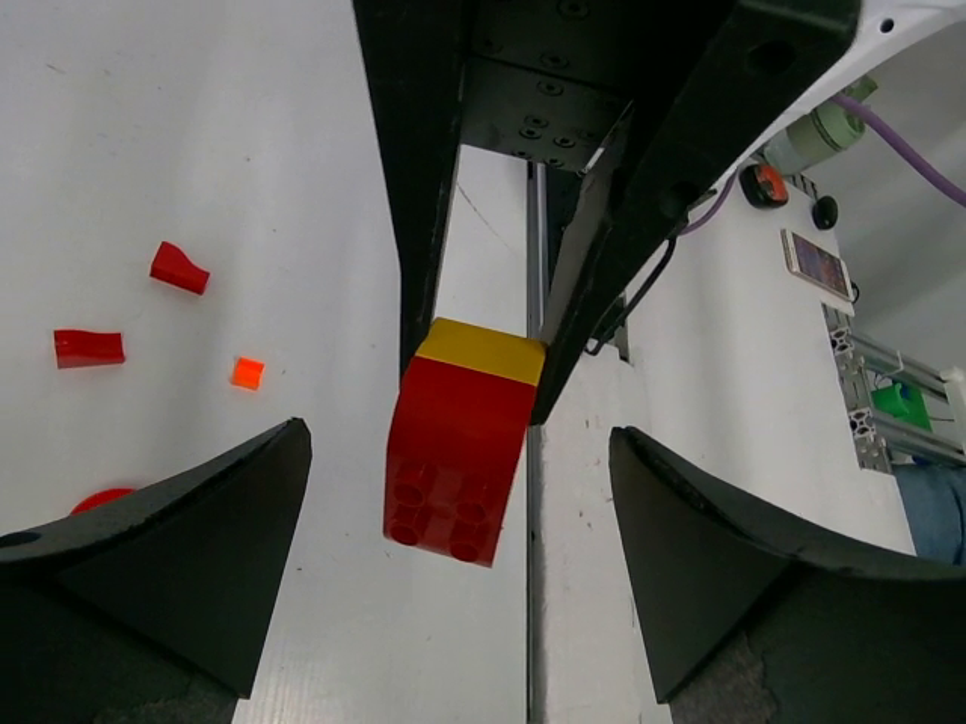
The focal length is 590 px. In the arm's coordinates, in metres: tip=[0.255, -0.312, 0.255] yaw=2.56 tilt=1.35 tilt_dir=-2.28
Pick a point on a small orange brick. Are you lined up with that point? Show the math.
Small orange brick: at (246, 376)
Spot straight below the gripper: (457, 435)
Error right in the picture ~ -0.027 m
Error up in the picture ~ 0.102 m
Picture right, in the arm's axes = (cos(yaw), sin(yaw)) = (cos(2.56), sin(2.56)) = (-0.836, 0.549)
Picture up, in the arm's axes = (-sin(yaw), cos(yaw)) = (-0.549, -0.836)
Move = error right * picture right + error up * picture up = -0.027 * (-0.836, 0.549) + 0.102 * (-0.549, -0.836) = (-0.033, -0.100) m
Goal = tip + move = (0.255, -0.312) + (-0.033, -0.100) = (0.222, -0.412) m
Length of the move = sqrt((-0.033)**2 + (-0.100)**2) = 0.105 m
Lined up (within 0.02 m)? 0.105 >= 0.02, so no
